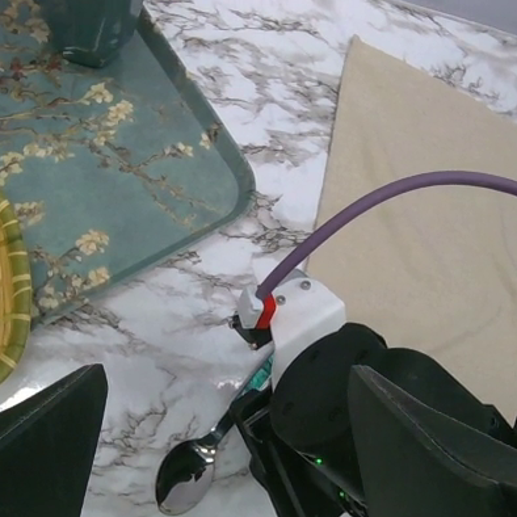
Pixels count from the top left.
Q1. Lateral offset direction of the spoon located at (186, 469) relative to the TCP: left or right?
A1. I'm going with left.

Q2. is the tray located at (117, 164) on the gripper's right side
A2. no

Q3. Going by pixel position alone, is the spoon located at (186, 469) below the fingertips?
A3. Yes.

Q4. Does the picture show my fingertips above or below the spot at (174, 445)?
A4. The fingertips appear above the spot at (174, 445) in the picture.

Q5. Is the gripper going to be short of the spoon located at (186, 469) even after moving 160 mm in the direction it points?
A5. no

